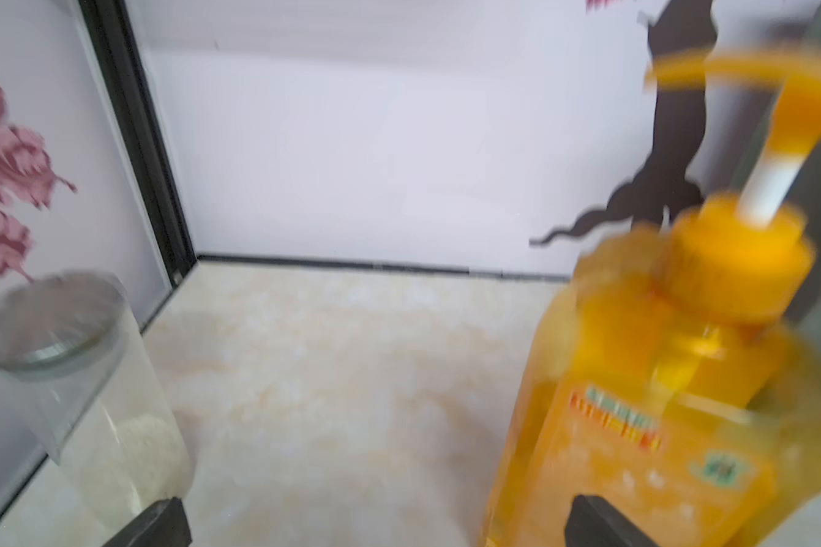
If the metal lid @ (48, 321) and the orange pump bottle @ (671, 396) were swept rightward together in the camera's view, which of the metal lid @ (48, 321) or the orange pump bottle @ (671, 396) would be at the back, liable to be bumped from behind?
the metal lid
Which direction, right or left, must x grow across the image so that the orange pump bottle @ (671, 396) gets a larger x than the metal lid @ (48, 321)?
right
